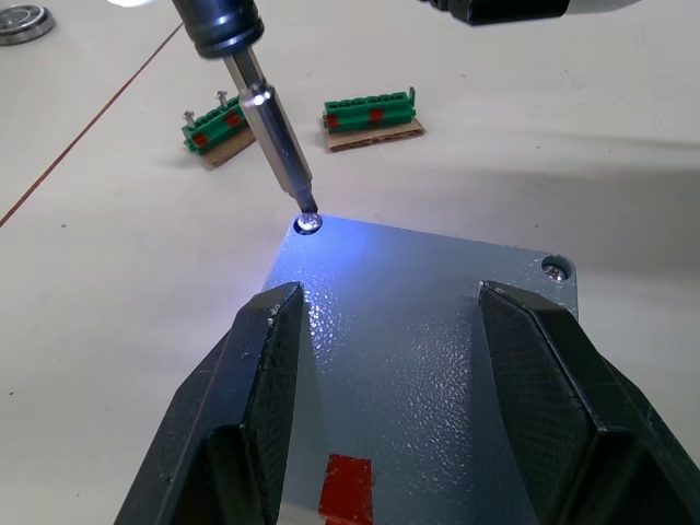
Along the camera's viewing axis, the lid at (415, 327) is 10.1 centimetres out.
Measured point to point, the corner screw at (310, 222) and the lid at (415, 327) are 4.1 centimetres apart.
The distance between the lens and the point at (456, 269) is 10.9 centimetres.
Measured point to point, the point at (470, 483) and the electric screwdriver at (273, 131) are 8.4 centimetres apart.
